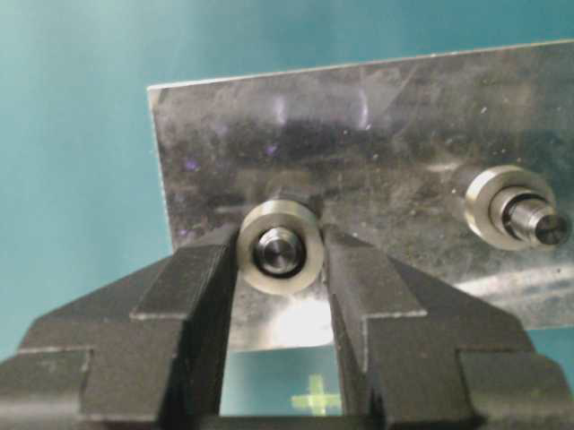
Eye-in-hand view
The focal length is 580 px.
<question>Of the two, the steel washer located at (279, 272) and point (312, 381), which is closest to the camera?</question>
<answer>steel washer located at (279, 272)</answer>
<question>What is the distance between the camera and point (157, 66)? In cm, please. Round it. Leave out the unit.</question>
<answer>22</answer>
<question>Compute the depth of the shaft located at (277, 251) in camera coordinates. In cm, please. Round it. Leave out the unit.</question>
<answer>15</answer>
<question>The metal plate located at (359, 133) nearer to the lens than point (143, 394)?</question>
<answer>No</answer>
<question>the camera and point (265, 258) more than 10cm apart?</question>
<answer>Yes</answer>
